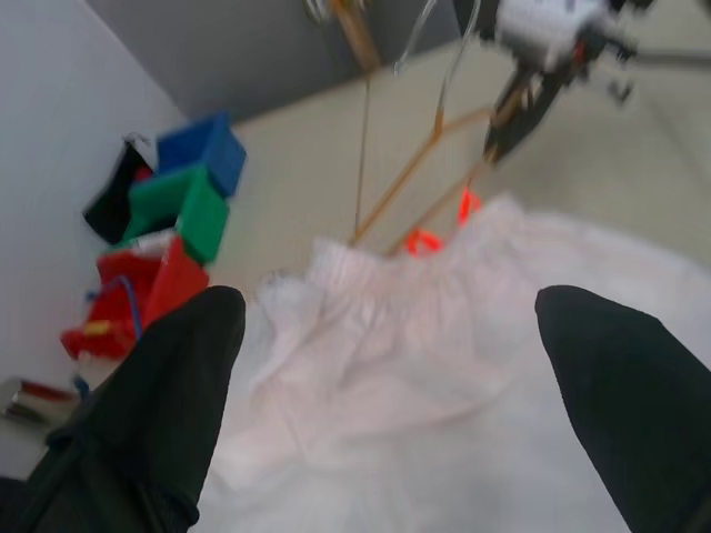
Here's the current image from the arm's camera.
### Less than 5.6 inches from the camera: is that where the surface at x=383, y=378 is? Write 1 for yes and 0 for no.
0

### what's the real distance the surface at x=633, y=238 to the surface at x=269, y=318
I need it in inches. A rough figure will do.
I'd say 13 inches.

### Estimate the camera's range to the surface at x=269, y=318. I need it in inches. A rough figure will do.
Roughly 18 inches from the viewpoint.

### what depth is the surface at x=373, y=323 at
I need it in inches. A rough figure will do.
The depth is 15 inches.

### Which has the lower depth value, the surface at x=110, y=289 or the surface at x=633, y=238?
The surface at x=633, y=238 is the nearer one.

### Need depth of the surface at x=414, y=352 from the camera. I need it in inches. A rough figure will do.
14 inches, roughly.

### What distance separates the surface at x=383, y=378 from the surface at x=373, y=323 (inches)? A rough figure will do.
I get 2 inches.

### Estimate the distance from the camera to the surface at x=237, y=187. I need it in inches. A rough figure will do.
It's 26 inches away.

